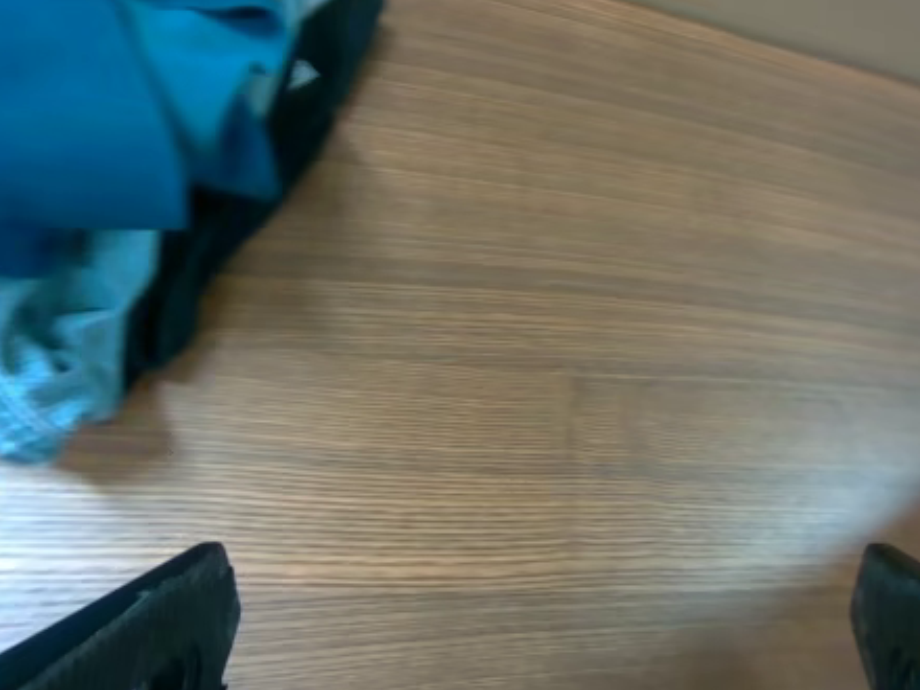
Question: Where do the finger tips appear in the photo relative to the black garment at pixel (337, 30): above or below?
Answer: below

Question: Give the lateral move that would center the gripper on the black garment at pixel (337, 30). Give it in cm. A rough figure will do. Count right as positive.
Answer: -11

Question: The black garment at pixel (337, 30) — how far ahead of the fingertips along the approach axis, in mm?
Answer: 312

